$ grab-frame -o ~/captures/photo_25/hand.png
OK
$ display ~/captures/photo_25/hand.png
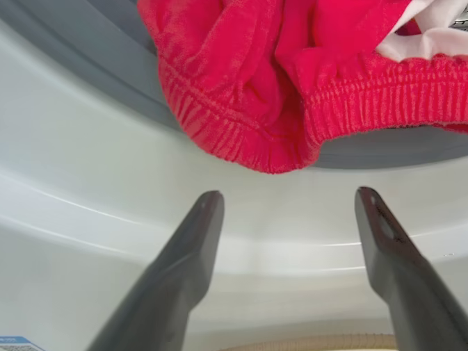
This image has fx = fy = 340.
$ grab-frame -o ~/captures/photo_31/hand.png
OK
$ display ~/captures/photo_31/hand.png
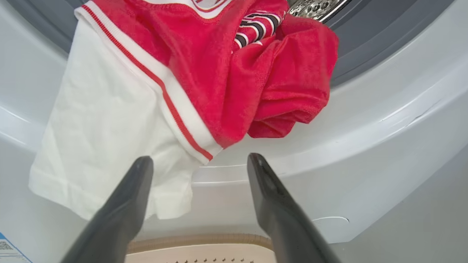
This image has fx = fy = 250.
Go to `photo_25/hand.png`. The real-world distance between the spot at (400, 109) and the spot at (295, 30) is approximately 4.6 centimetres.
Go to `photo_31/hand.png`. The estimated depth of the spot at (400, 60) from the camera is 20.8 centimetres.
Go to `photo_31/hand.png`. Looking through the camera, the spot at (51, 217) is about 23.7 centimetres away.
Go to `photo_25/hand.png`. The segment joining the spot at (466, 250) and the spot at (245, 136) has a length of 16.0 centimetres.
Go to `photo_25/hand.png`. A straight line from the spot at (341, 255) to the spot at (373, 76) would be 12.6 centimetres long.
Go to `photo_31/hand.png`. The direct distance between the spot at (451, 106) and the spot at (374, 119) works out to 7.2 centimetres.
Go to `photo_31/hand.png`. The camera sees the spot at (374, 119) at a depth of 24.0 centimetres.
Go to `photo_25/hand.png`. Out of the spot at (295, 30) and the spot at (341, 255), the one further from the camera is the spot at (341, 255).
